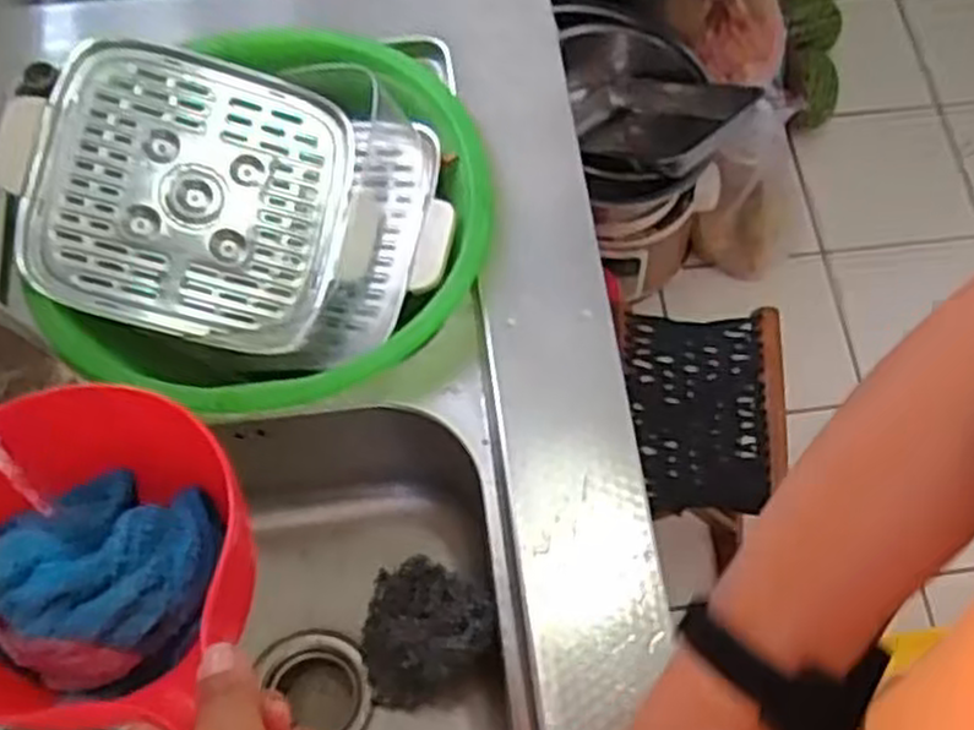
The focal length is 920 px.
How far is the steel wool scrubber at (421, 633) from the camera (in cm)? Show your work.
Edge pixels: (423, 555), (423, 709)
Actual size ≈ 12.5 cm
Size in pixels = 709 - 555 = 154 px
Distance = focal length × actual size / size in pixels = 920 × 12.5 / 154 = 74.7 cm
